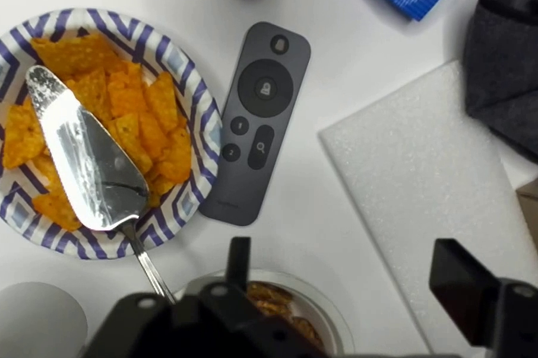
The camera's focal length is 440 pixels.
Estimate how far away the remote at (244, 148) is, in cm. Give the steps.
Real size: about 14.1 cm
Endpoints: (221, 221), (283, 28)
Size in pixels = sqrt((283 - 221)^2 + (221 - 28)^2) = 203 px
Distance = focal length * real size / size in pixels = 440 * 14.1 / 203 = 30.6 cm
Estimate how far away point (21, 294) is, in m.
0.287
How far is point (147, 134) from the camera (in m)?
0.281
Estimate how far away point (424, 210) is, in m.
0.339
